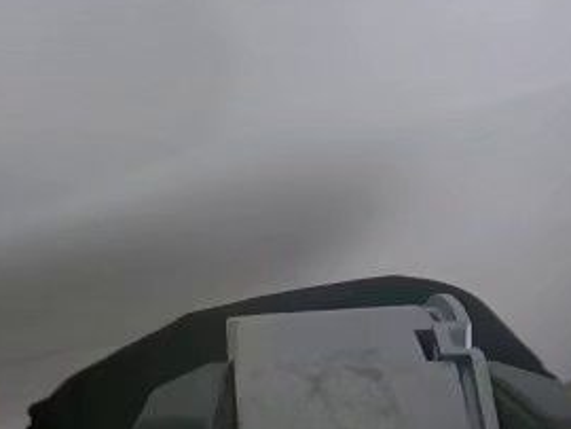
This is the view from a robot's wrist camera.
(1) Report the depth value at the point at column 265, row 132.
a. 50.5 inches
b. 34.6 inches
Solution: b
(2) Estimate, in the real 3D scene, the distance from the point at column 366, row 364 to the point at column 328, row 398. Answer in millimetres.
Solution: 7 millimetres
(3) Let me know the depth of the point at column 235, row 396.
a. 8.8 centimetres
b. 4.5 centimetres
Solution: a
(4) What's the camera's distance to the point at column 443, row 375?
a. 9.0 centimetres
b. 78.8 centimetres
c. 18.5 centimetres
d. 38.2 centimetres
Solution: a
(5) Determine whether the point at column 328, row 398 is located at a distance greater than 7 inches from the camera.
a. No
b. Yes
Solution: a
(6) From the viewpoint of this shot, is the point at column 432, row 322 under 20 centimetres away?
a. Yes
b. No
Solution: a
